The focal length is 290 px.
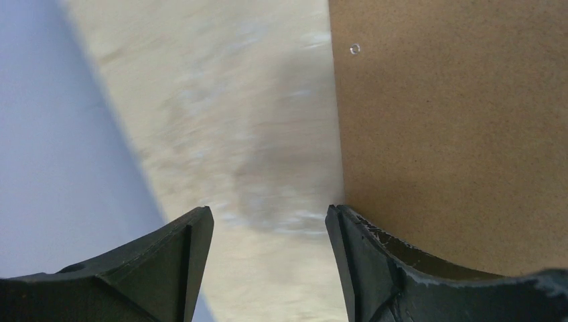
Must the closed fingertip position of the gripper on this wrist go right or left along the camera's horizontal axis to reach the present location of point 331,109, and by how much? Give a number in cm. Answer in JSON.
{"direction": "right", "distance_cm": 2.7}

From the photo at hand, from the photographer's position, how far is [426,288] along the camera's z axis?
5.6 cm

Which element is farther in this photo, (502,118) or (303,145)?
(303,145)

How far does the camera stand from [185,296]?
0.110 m

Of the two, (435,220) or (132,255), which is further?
(435,220)

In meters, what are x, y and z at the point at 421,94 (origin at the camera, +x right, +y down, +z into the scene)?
(0.055, -0.029, 0.119)

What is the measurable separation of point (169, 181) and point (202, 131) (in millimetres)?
49

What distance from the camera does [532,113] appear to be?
10.6 cm

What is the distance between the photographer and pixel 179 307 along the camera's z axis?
0.104 m

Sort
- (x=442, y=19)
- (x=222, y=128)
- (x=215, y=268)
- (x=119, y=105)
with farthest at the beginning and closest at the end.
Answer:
1. (x=215, y=268)
2. (x=119, y=105)
3. (x=222, y=128)
4. (x=442, y=19)

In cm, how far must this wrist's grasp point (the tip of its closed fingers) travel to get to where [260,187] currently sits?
2.0

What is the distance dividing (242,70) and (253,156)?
1.78 inches

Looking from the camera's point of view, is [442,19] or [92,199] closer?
[442,19]

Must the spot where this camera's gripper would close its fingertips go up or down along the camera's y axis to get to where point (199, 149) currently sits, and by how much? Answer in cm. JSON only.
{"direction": "up", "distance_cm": 3.3}

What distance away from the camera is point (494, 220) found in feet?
0.408

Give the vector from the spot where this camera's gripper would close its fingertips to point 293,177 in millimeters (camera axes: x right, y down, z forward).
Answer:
(10, -18, 5)

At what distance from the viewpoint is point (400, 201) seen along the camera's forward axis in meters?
0.138

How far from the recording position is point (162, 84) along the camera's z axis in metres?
0.161

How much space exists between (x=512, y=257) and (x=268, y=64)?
14.1 cm

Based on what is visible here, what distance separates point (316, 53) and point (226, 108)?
0.056m

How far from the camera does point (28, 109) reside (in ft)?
0.612

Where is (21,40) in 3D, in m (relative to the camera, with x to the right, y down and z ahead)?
(-0.172, -0.079, 0.184)

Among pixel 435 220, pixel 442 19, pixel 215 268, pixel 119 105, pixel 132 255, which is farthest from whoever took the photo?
pixel 215 268

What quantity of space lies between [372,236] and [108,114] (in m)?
0.202

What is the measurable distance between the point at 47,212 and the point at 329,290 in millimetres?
198

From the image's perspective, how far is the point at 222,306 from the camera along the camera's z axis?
219mm

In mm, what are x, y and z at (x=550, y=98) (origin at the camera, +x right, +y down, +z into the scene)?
(94, -23, 102)
